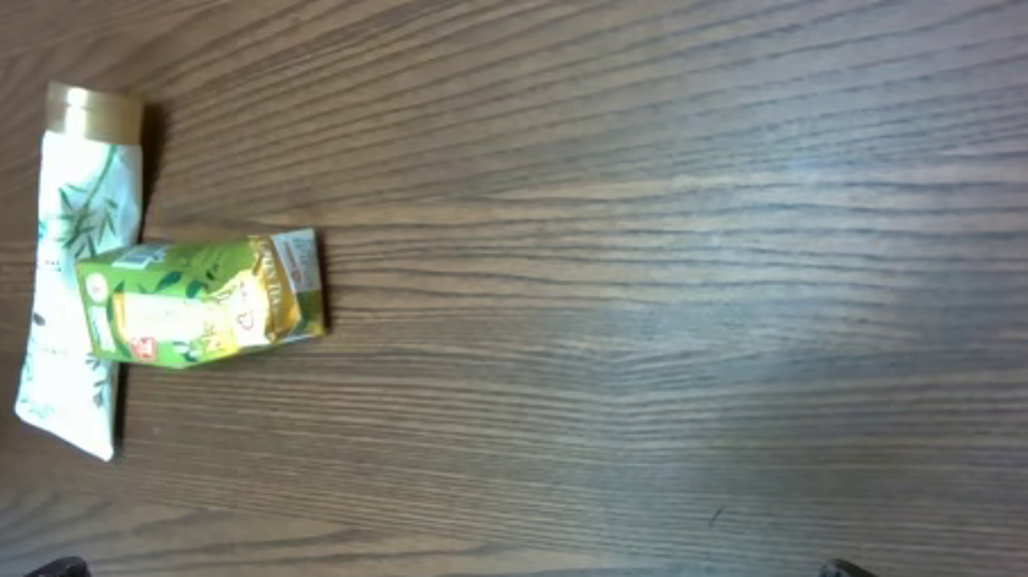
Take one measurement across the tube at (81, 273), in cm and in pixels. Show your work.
Real span ≈ 20.4 cm
Endpoints: (64, 438), (101, 93)
Span in the image = √((101 − 64)² + (438 − 93)²) = 347 px
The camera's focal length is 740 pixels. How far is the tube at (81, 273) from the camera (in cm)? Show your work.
Distance from the camera = focal length × real span / span in the image = 740 × 20.4 / 347 = 43.5 cm
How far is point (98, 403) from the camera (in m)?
0.428
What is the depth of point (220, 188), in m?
0.407
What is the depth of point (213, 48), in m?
0.406
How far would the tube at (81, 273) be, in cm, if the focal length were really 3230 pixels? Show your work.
Distance from the camera = focal length × real span / span in the image = 3230 × 20.4 / 347 = 189.9 cm
